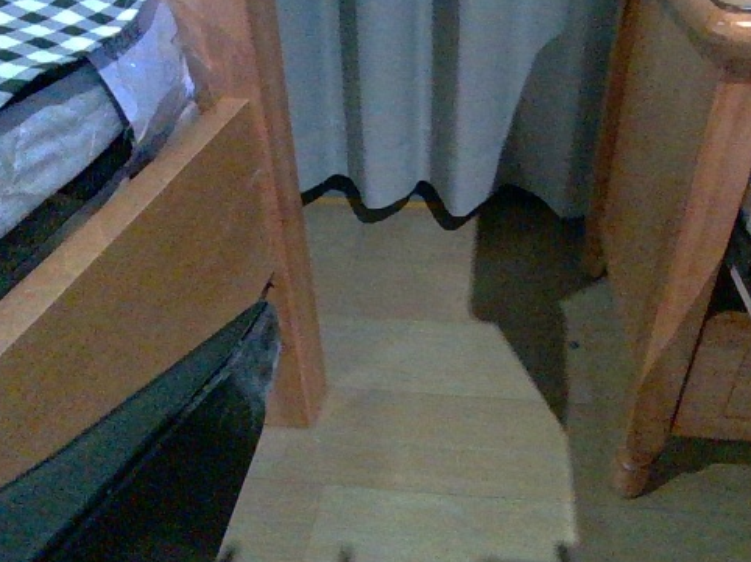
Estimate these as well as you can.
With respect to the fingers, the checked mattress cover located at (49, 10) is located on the left.
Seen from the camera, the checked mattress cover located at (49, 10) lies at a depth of 0.353 meters.
